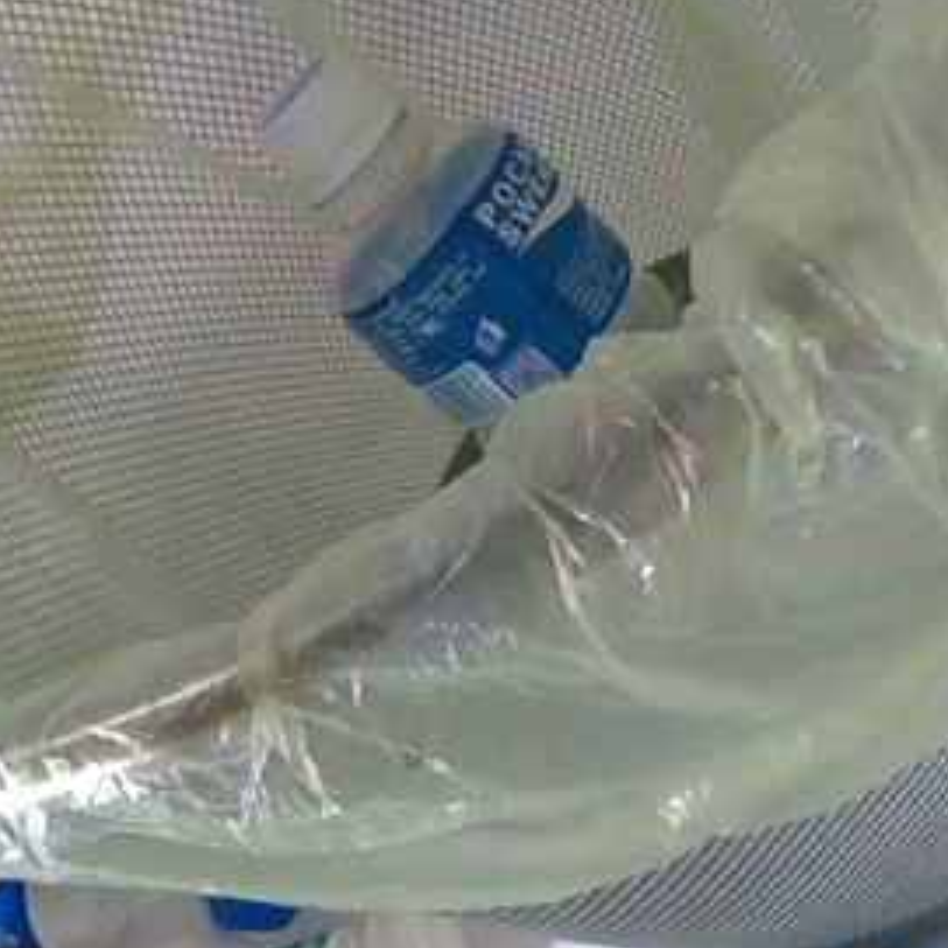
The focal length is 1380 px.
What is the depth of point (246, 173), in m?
0.339
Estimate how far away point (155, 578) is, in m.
0.314
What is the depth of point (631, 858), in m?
0.136
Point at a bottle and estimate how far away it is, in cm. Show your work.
Pixel: (480, 278)
Edges: (348, 324), (537, 152)
Span in the image = sqrt((537 - 348)**2 + (324 - 152)**2) = 256 px
Actual span ~ 6.0 cm
Distance = focal length * actual span / span in the image = 1380 * 6.0 / 256 = 32.3 cm
